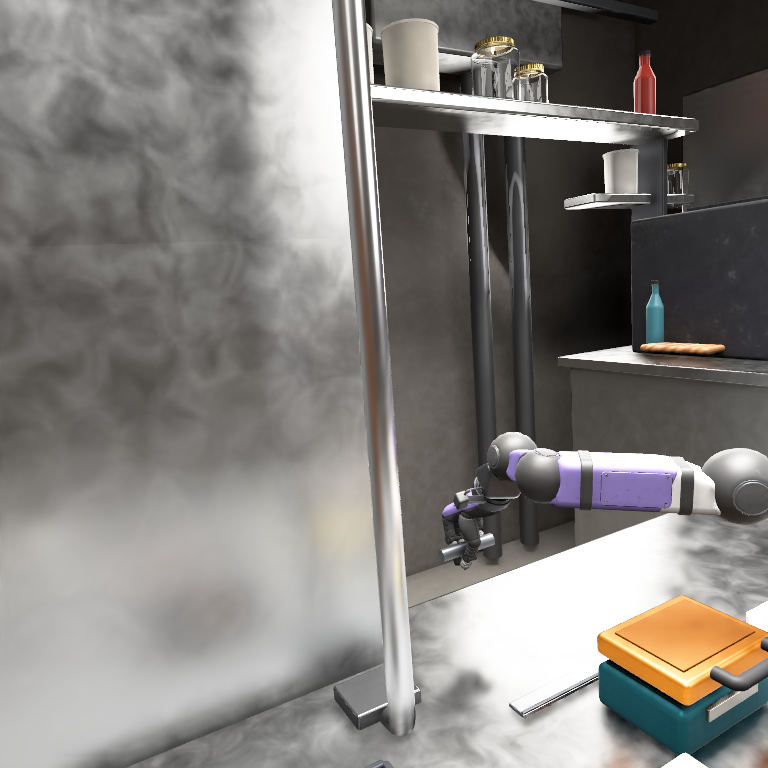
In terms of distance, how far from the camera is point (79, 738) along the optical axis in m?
0.74

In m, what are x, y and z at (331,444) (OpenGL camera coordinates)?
(-0.074, -0.086, -0.866)

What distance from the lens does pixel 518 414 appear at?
3101 mm

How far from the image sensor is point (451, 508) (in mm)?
1028

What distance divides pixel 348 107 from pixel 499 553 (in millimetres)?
2739

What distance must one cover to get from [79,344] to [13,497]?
0.18 meters

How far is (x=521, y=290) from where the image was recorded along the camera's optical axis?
2.99 metres

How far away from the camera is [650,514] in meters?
2.29

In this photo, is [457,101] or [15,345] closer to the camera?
[15,345]

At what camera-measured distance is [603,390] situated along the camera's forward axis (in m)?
2.41

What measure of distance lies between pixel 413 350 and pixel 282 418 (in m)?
2.14

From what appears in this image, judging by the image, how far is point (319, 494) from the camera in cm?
86.4

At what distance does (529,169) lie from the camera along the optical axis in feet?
10.43

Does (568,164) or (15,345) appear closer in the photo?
(15,345)

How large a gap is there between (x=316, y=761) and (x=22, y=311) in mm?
635

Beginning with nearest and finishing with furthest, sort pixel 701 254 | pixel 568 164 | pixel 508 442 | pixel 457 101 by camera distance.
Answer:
pixel 508 442 < pixel 457 101 < pixel 701 254 < pixel 568 164

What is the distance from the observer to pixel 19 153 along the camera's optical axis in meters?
0.65

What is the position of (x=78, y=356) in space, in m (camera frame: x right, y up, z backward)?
(-0.349, 0.031, -0.698)

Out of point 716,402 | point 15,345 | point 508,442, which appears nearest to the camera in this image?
point 15,345

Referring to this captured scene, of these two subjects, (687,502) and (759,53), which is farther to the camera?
(759,53)

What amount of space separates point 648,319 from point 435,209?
1119 millimetres

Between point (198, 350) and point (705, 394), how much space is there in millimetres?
1821

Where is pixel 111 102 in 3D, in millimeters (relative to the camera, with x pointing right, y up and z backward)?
(-307, 317, -689)
